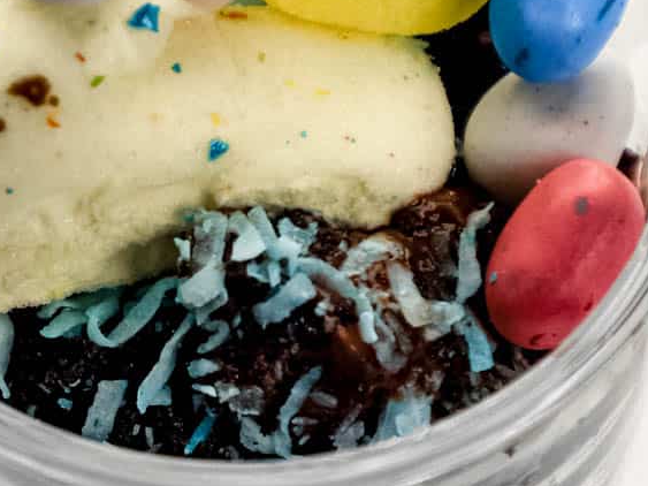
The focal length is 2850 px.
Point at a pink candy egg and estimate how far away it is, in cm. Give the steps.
Pixel: (561, 253)
Endpoints: (508, 340), (616, 168)
Size in pixels = √((616 − 508)² + (340 − 168)²) = 203 px
Real size ≈ 1.8 cm
Distance = focal length × real size / size in pixels = 2850 × 1.8 / 203 = 25.3 cm
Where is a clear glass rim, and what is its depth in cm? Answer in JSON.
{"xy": [267, 475], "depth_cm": 24.1}
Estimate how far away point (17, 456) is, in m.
0.247
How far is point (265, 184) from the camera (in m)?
0.255
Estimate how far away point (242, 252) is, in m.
0.251
